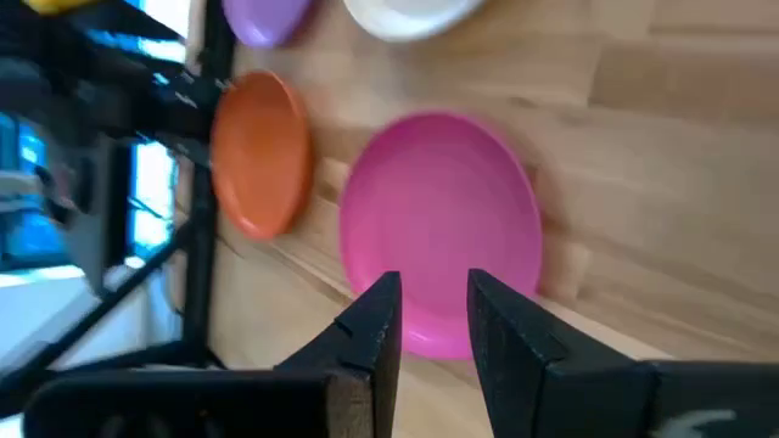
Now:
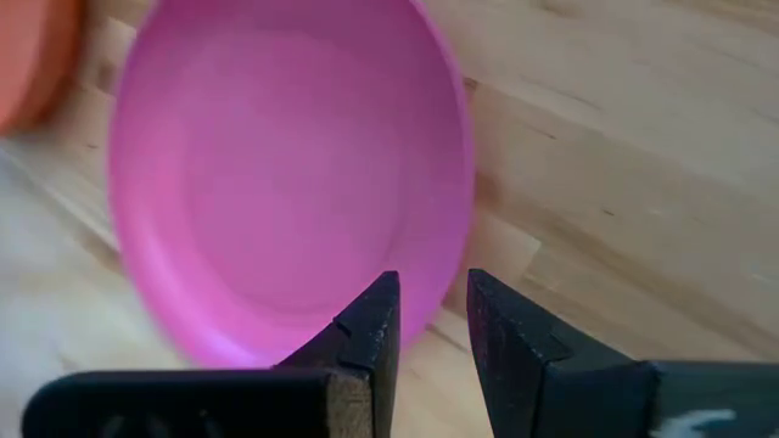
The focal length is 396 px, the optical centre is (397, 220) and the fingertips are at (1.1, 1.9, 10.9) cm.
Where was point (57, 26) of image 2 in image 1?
[305, 169]
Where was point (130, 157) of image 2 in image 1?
[352, 229]
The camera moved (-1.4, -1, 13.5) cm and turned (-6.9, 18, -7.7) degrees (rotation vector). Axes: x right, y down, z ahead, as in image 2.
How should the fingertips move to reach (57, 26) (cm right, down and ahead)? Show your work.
Same point in image 1: (305, 169)
Lens distortion: small
Corrected for the turn = (305, 169) rotated by (6.9, -18, 7.7) degrees = (167, 85)
Parallax in x = 167 − 57 = 110 px
Pixels from centre = 167 − 397 = -230 px
Depth = (focal length × move right − pixels from centre × move ahead) ÷ parallax = (396 × (-1.4) − (-230) × 13.5) ÷ 110 = (-554.4 − (-3105)) ÷ 110 = 2550.6 ÷ 110 = 23.2 cm
Right of the camera ≈ -20.2 cm
Down from the camera ≈ -11.6 cm
From the fingertips = (right, down, depth) − fingertips = (-20.2, -11.6, 23.2) − (1.1, 1.9, 10.9) = (-21.3, -13.5, 12.3) cm
Between the fingers? no
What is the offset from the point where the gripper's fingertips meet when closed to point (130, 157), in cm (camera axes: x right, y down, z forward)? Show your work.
Same point in image 1: (352, 229)
Lens distortion: small
Corrected for the turn = (352, 229) rotated by (6.9, -18, 7.7) degrees = (219, 164)
Parallax in x = 219 − 130 = 89 px
Pixels from centre = 219 − 397 = -178 px
Depth = (focal length × move right − pixels from centre × move ahead) ÷ parallax = (396 × (-1.4) − (-178) × 13.5) ÷ 89 = (-554.4 − (-2403)) ÷ 89 = 1848.6 ÷ 89 = 20.8 cm
Right of the camera ≈ -14.2 cm
Down from the camera ≈ -3.4 cm
From the fingertips = (right, down, depth) − fingertips = (-14.2, -3.4, 20.8) − (1.1, 1.9, 10.9) = (-15.3, -5.3, 9.9) cm
Between the fingers? no
